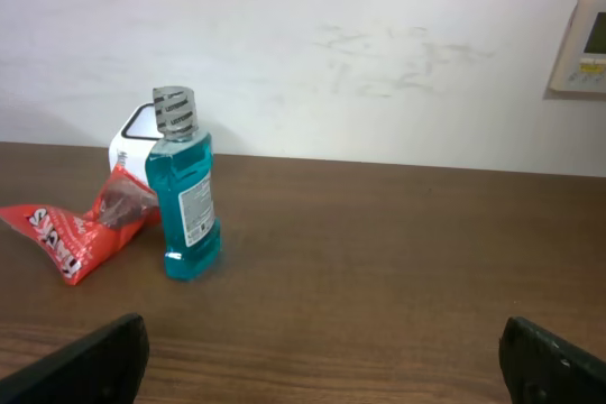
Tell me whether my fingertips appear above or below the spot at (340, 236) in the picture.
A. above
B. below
B
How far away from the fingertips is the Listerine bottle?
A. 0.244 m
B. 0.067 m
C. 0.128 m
A
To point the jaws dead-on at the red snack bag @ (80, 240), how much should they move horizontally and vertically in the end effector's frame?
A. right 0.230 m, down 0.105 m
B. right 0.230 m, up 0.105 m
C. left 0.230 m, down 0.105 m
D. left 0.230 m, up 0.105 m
C
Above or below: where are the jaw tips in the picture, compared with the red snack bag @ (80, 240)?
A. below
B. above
A
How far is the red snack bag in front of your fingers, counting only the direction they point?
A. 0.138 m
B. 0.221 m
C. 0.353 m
B
